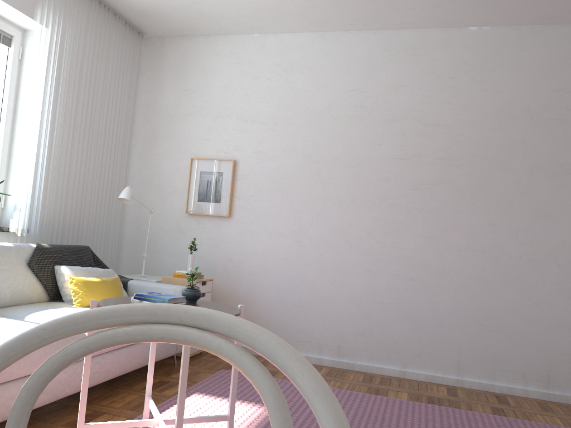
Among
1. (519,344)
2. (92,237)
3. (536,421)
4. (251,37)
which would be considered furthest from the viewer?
(251,37)

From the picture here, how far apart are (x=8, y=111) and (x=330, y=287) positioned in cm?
287

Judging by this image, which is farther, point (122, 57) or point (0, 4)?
point (122, 57)

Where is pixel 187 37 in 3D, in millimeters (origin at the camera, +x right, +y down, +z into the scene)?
(-943, -1785, 4766)

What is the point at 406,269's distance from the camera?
4.07 m

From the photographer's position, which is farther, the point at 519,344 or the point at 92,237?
the point at 92,237

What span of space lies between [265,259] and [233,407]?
2.17 metres

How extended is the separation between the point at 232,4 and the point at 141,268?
2.51 m

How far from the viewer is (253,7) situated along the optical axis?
13.3ft

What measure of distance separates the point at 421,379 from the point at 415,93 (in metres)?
2.35

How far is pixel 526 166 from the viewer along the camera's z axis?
3.88 meters

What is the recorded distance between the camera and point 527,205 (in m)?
3.86

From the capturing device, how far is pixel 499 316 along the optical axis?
3859 millimetres

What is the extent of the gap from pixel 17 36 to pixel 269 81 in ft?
6.67

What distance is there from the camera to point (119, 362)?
9.66 feet

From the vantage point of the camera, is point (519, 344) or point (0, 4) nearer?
point (0, 4)

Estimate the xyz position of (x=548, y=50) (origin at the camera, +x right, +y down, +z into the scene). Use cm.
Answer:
(208, -136, 389)

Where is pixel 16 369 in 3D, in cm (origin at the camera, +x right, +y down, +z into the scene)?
(-119, 65, 218)

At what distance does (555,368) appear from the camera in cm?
373

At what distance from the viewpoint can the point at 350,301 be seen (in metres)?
4.18

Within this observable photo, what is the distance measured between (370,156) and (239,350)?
3.91 m

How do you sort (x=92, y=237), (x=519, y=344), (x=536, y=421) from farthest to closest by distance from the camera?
1. (x=92, y=237)
2. (x=519, y=344)
3. (x=536, y=421)

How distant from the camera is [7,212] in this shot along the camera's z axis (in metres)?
3.71
